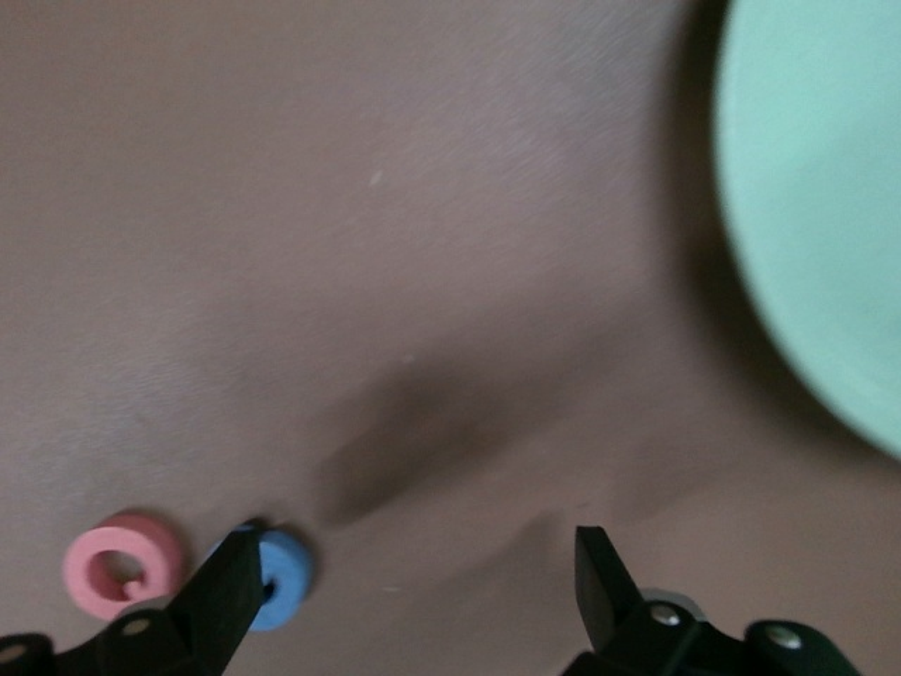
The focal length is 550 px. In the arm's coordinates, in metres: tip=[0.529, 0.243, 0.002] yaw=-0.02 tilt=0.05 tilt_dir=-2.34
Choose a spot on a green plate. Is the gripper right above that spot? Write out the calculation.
Green plate: pixel (808, 88)
Going straight down, the gripper lands at: (419, 527)
Gap right in the image ≈ 0.107 m
Gap up in the image ≈ 0.127 m
Image right, in the arm's axes = (cos(yaw), sin(yaw)) = (cos(-0.02), sin(-0.02)) = (1.000, -0.020)
Image up, in the arm's axes = (-sin(yaw), cos(yaw)) = (0.020, 1.000)
Move = gap right × image right + gap up × image up = 0.107 × (1.000, -0.020) + 0.127 × (0.020, 1.000) = (0.110, 0.125) m
New position = tip + move = (0.529, 0.243) + (0.110, 0.125) = (0.639, 0.368) m
Distance to move = √(0.110² + 0.125²) = 0.167 m
Lined up (within 0.02 m)? 0.167 ≥ 0.02, so no
